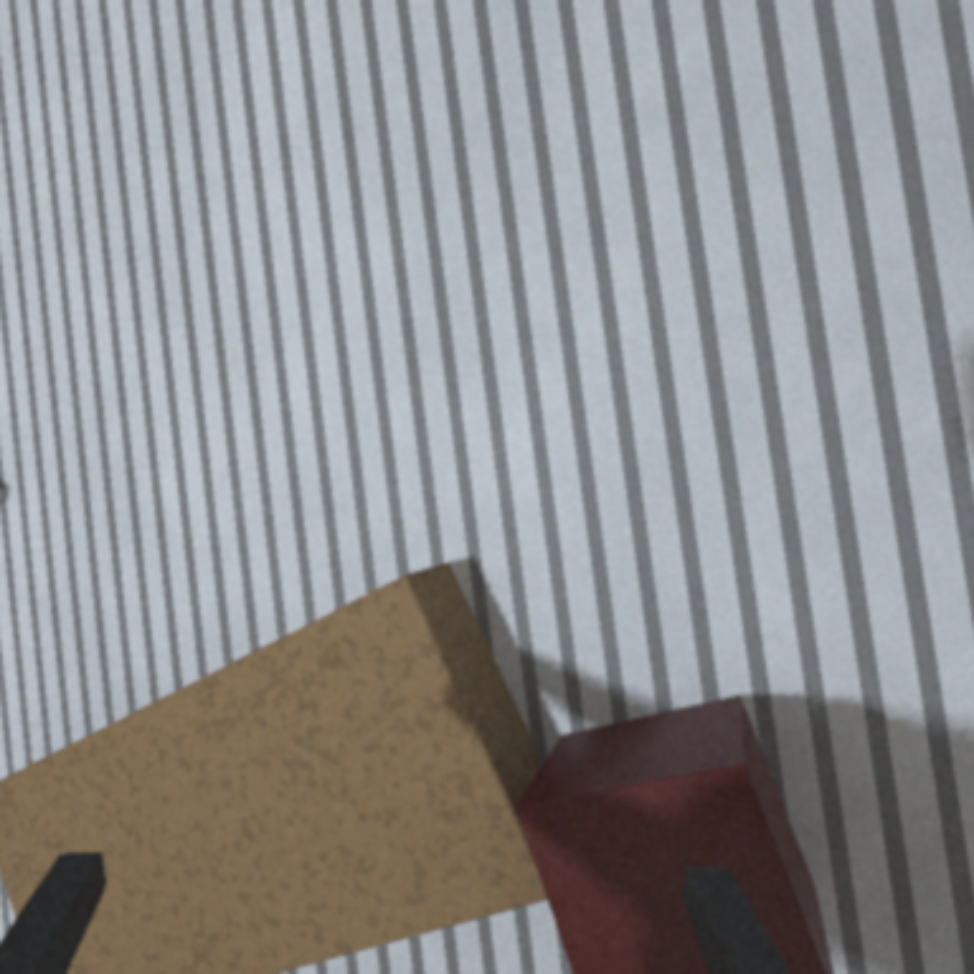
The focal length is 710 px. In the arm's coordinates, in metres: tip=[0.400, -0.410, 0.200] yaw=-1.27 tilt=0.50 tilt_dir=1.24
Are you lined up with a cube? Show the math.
Cube: pixel (658, 823)
Going straight down, the gripper lands at: (552, 685)
Error right in the picture ~ 0.040 m
Error up in the picture ~ -0.012 m
Picture right, in the arm's axes = (cos(yaw), sin(yaw)) = (cos(-1.27), sin(-1.27)) = (0.296, -0.955)
Picture up, in the arm's axes = (-sin(yaw), cos(yaw)) = (0.955, 0.296)
Move = error right * picture right + error up * picture up = 0.040 * (0.296, -0.955) + (-0.012) * (0.955, 0.296) = (0.000, -0.042) m
New position = tip + move = (0.400, -0.410) + (0.000, -0.042) = (0.400, -0.452) m
Length of the move = sqrt(0.000**2 + (-0.042)**2) = 0.042 m
Lined up (within 0.02 m)? 0.042 >= 0.02, so no
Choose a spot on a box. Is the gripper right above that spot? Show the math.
Box: pixel (292, 797)
Going straight down, the gripper lands at: (552, 685)
Error right in the picture ~ -0.078 m
Error up in the picture ~ -0.039 m
Picture right, in the arm's axes = (cos(yaw), sin(yaw)) = (cos(-1.27), sin(-1.27)) = (0.296, -0.955)
Picture up, in the arm's axes = (-sin(yaw), cos(yaw)) = (0.955, 0.296)
Move = error right * picture right + error up * picture up = -0.078 * (0.296, -0.955) + (-0.039) * (0.955, 0.296) = (-0.060, 0.063) m
New position = tip + move = (0.400, -0.410) + (-0.060, 0.063) = (0.340, -0.347) m
Length of the move = sqrt((-0.060)**2 + 0.063**2) = 0.087 m
Lined up (within 0.02 m)? 0.087 >= 0.02, so no
